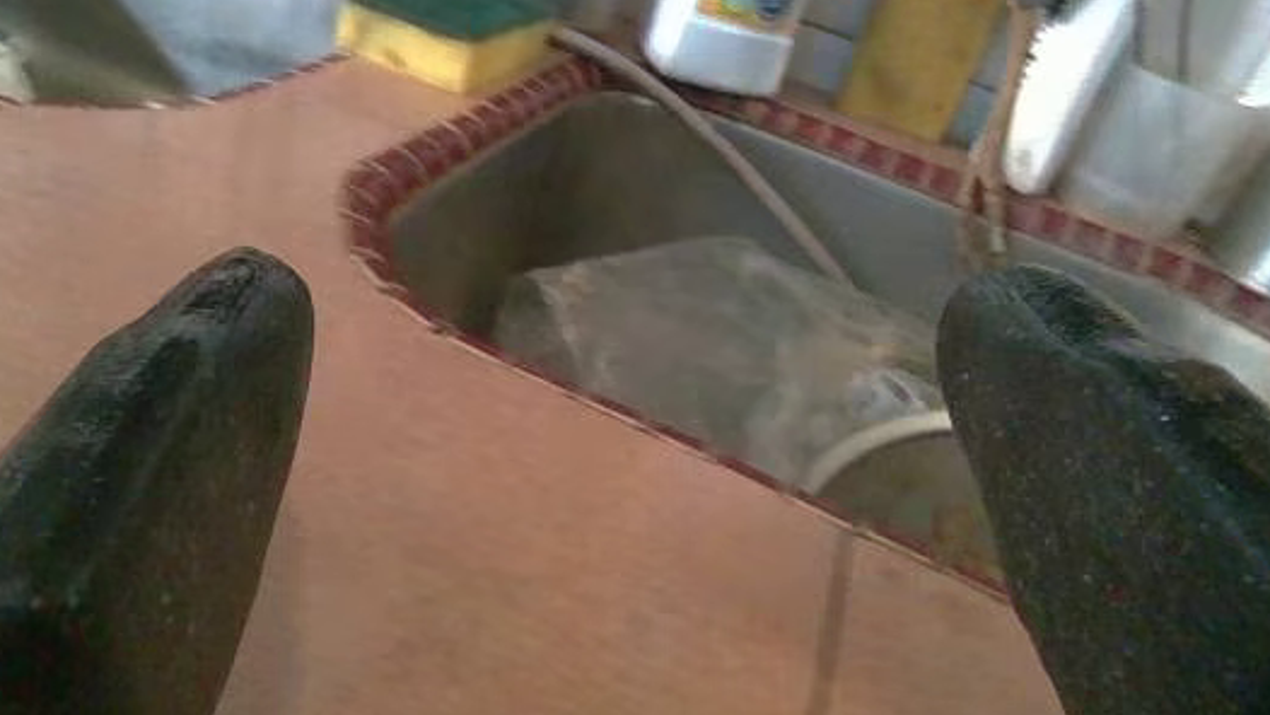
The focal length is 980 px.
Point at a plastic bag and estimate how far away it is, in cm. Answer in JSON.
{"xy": [727, 344], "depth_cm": 47.5}
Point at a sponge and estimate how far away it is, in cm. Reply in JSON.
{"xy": [450, 30], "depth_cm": 42.4}
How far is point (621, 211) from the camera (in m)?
0.542
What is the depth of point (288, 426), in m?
0.094
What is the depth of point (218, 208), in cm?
27.9
